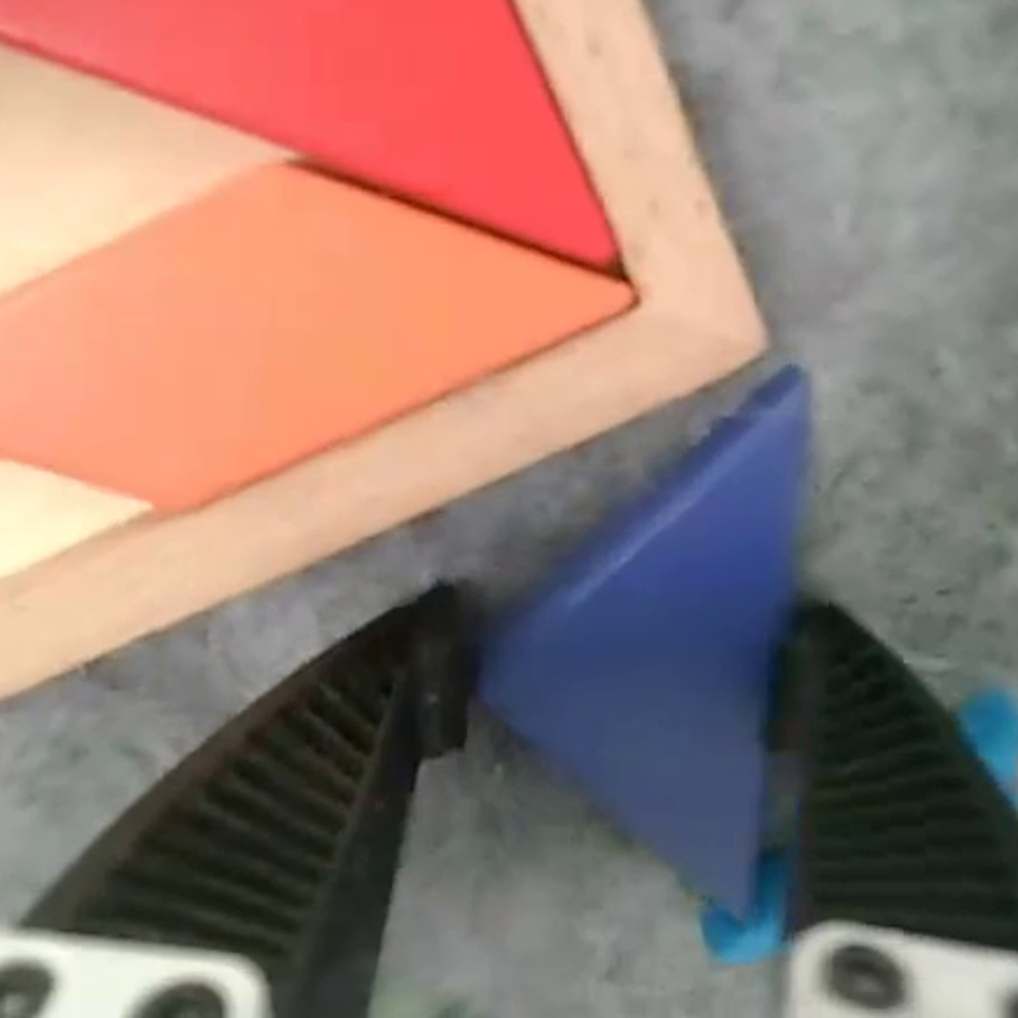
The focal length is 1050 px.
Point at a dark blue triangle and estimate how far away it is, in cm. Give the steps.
Pixel: (659, 596)
Edge pixels: (516, 609), (776, 641)
Apparent size = sqrt((776 - 516)^2 + (641 - 609)^2) = 262 px
True size ≈ 2.7 cm
Distance = focal length * true size / apparent size = 1050 * 2.7 / 262 = 10.8 cm
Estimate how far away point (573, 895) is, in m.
0.130
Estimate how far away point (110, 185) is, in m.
0.097
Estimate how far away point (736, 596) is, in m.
0.108
